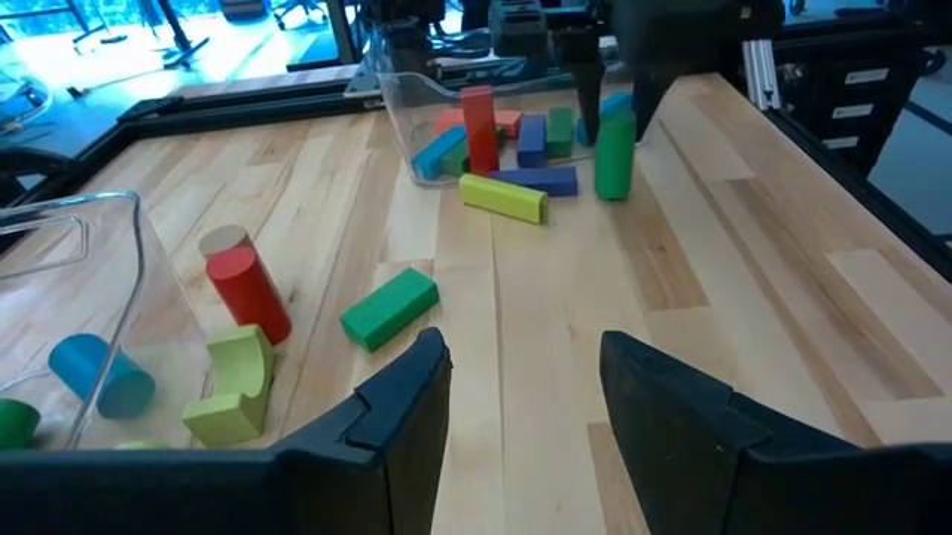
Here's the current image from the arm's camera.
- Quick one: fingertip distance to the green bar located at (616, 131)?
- roughly 28.5 centimetres
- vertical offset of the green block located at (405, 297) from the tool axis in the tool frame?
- 6.7 centimetres down
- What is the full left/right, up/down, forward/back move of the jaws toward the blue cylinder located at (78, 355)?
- 24.6 centimetres left, 8.6 centimetres down, 14.7 centimetres forward
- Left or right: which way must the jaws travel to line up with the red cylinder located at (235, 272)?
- left
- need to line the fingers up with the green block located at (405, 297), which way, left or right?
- left
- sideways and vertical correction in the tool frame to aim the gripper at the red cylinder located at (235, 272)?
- 15.2 centimetres left, 4.0 centimetres down
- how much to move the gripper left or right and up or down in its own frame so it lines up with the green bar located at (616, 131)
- 8.8 centimetres right, 3.2 centimetres up
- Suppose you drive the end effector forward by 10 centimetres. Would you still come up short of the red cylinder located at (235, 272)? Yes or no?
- yes
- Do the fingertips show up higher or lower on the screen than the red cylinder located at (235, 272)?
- lower
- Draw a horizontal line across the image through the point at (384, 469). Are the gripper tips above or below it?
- above
